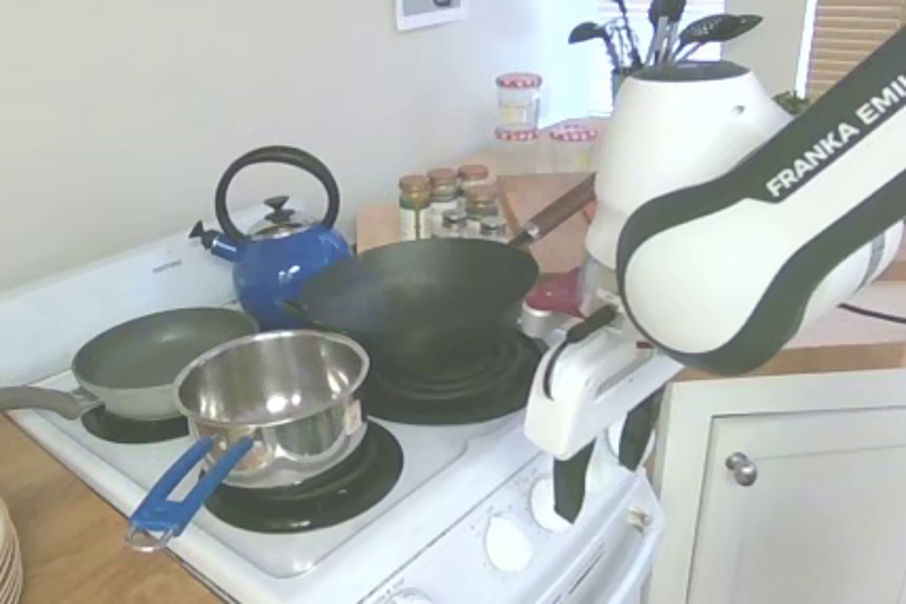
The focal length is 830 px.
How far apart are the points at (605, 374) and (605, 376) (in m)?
0.008
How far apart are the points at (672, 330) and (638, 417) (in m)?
0.272
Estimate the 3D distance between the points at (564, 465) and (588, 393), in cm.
10.2
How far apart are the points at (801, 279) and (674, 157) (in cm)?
13.8
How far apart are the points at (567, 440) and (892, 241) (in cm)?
22.4
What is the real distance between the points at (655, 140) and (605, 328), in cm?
13.5
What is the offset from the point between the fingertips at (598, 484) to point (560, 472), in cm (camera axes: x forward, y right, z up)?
-4.1, -4.1, 2.0
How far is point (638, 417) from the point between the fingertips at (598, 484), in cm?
6.5
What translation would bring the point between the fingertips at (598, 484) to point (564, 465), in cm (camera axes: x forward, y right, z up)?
-4.9, -4.0, 2.7
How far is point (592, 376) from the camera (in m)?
0.545
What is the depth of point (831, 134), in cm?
35.6
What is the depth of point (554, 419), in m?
0.554
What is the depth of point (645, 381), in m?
0.609
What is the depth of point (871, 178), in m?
0.349
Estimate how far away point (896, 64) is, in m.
0.334
